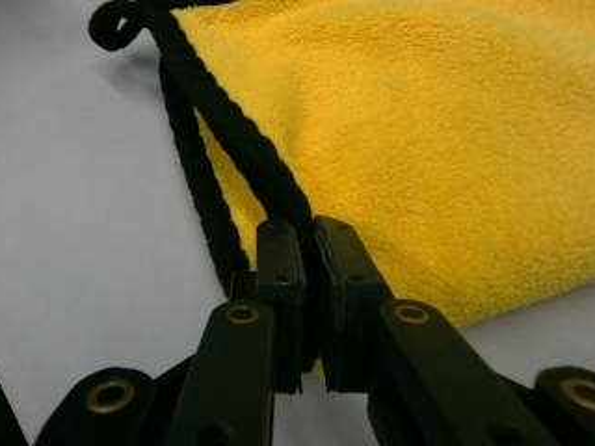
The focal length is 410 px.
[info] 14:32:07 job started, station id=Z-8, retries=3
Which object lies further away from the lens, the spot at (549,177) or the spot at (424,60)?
the spot at (424,60)
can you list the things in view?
a yellow cloth with black trim, a black gripper, a pale surface
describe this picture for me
a black gripper is at the dark edge of a fuzzy yellow cloth lying on a pale, plain surface.
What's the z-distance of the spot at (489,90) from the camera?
about 12.6 centimetres
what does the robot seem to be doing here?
it seems to be gripping the edge of a cloth, maybe to move or fold it.
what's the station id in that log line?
it's Z-8
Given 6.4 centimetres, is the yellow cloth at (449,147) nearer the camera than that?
no
